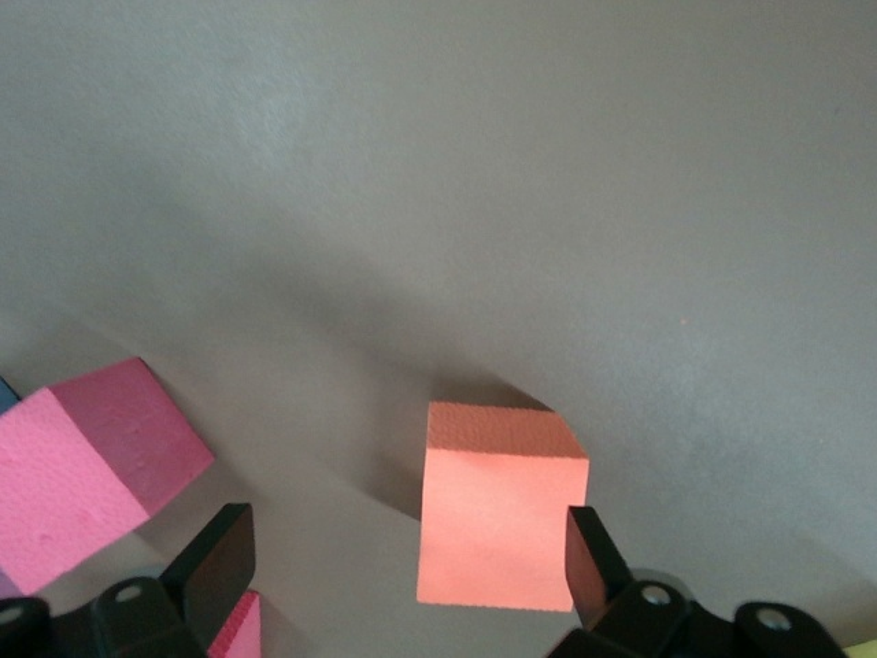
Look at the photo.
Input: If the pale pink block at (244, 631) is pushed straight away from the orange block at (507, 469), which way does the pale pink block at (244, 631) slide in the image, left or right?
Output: Left.
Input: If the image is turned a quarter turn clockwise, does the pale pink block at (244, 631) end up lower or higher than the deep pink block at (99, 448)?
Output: Lower.
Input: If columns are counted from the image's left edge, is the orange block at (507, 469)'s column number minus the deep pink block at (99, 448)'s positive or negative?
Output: Positive.
